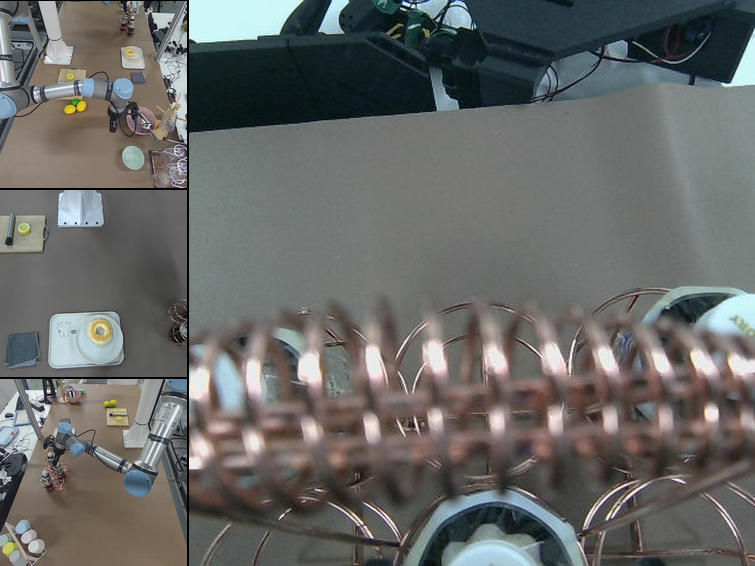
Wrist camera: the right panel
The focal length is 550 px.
The coiled handle @ (x=452, y=406) and pixel (x=292, y=286) are 30.1 centimetres apart.
Seen from the camera, pixel (x=467, y=267) lies further off than the coiled handle @ (x=452, y=406) by about 26.8 centimetres.
Pixel (x=467, y=267) lies at a distance from pixel (x=709, y=400) of about 28.2 centimetres.
Pixel (x=375, y=515) lies at roughly 35.1 centimetres from the camera.
By my estimate, pixel (x=292, y=286) is 41.3 centimetres from the camera.
The scene depth at pixel (x=334, y=433) is 13.4 centimetres.
